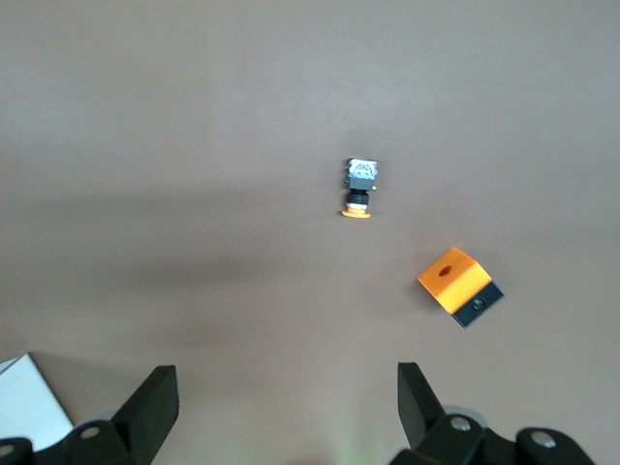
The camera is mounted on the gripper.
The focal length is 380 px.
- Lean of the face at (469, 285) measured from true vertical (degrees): 89°
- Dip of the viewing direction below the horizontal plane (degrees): 75°
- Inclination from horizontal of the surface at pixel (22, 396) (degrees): 89°
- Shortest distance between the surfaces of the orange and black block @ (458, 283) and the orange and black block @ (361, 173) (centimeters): 12.0 cm
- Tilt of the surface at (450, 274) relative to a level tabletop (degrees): 88°
